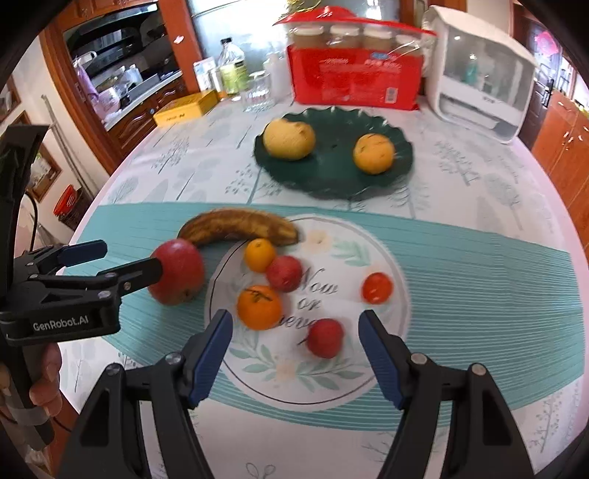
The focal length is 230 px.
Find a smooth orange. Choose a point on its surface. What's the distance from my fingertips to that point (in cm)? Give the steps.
Where the fingertips would meet: at (297, 315), depth ≈ 12.9 cm
Smooth orange: at (258, 303), depth ≈ 17.8 cm
Forward = object depth − fingertip depth = 17.8 − 12.9 = 4.9 cm
Right of the fingertips ≈ -3.1 cm
Down from the fingertips ≈ 0.4 cm
Distance = √(forward² + right² + down²) = √(4.9² + (-3.1)² + 0.4²) = 5.8 cm
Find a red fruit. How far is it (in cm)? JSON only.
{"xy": [180, 282], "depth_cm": 18.4}
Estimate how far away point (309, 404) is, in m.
0.159
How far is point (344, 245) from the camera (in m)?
0.234
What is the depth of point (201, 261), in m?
0.209
